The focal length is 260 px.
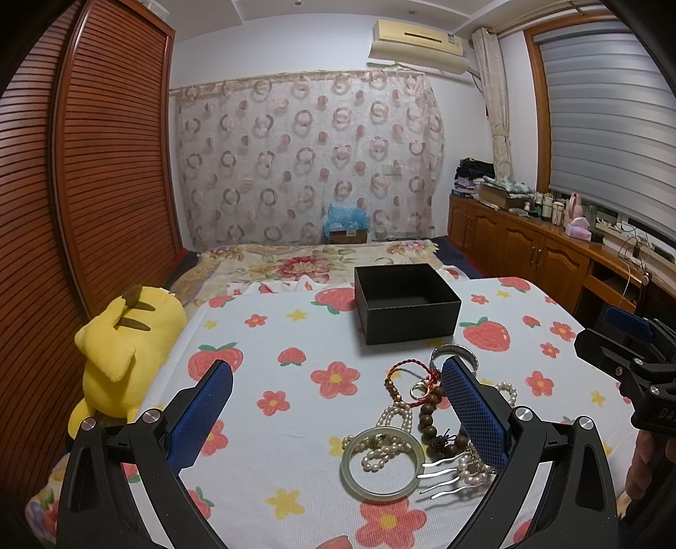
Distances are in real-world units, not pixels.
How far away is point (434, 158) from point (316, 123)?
1.055 metres

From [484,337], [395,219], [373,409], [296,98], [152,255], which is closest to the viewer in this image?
[373,409]

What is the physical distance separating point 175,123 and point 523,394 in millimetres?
2624

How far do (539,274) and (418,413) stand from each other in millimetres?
1506

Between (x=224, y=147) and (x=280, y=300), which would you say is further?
(x=224, y=147)

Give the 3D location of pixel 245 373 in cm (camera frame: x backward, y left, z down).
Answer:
(-29.3, 11.3, 10.6)

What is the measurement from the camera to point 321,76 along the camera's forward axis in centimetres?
160.9

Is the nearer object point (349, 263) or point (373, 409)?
point (373, 409)

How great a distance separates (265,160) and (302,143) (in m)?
0.327

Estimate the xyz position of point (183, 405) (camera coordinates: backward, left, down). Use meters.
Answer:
(-0.071, 0.053, 0.040)

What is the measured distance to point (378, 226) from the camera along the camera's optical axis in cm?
223.3

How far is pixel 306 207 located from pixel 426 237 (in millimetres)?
1110

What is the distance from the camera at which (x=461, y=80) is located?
164.9 centimetres

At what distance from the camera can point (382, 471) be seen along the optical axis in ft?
0.593

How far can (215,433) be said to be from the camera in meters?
0.212

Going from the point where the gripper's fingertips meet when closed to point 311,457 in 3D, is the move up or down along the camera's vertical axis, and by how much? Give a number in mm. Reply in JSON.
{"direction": "down", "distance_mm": 118}

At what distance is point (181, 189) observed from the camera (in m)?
1.874

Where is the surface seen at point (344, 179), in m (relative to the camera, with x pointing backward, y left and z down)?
(-2.056, -0.055, -0.905)

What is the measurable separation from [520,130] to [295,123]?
1888 mm

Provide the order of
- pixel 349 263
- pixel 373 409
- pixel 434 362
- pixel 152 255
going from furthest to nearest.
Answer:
pixel 349 263 → pixel 152 255 → pixel 434 362 → pixel 373 409

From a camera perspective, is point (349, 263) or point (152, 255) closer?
point (152, 255)

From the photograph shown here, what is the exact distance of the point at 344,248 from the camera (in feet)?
4.817

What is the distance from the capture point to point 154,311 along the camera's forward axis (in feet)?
1.809

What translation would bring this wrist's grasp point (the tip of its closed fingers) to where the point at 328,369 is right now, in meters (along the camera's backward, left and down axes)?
(-0.169, 0.011, 0.063)

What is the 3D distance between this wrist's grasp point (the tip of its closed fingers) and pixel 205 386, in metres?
0.068

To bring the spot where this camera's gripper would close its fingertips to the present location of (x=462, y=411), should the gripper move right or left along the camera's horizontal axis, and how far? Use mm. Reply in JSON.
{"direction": "right", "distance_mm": 49}

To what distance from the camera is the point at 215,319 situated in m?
0.397
